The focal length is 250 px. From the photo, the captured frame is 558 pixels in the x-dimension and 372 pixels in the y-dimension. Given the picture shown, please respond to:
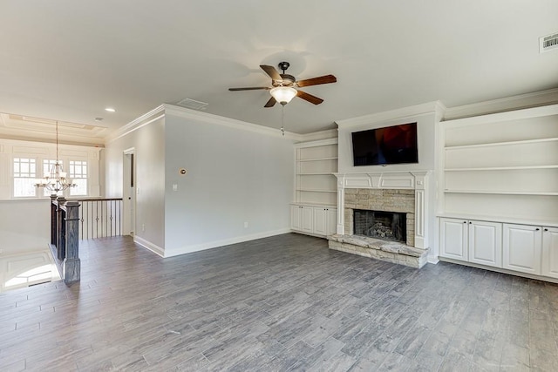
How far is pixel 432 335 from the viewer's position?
233 cm

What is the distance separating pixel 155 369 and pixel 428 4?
3496 mm

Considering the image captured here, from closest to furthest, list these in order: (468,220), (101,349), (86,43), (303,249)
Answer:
(101,349) → (86,43) → (468,220) → (303,249)

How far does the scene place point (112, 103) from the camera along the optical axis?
4.40 metres

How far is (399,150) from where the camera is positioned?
468 centimetres

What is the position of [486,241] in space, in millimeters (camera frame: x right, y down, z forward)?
(3257, 874, 3992)

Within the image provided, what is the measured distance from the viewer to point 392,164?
4824 mm

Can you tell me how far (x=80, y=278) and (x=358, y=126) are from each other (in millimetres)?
5433

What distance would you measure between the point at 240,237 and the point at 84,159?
6016 mm

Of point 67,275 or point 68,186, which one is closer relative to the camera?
point 67,275

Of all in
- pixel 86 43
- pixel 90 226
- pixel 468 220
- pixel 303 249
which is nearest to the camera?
pixel 86 43

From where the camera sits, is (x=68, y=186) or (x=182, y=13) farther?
(x=68, y=186)

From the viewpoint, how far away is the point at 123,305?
2.86 meters

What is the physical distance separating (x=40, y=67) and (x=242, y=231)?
4248mm

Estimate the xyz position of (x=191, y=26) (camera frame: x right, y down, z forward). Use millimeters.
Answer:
(-788, -1434, 2291)

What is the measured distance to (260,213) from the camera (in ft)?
20.4

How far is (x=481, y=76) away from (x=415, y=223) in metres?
2.41

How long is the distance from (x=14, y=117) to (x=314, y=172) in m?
7.37

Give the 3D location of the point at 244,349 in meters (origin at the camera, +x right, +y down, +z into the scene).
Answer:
(-0.29, 1.37, 2.13)

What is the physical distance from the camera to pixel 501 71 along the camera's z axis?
3152 mm

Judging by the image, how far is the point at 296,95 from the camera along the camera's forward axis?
3.07 meters

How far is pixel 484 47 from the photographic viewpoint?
2.63 m

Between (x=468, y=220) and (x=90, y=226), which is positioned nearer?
(x=468, y=220)
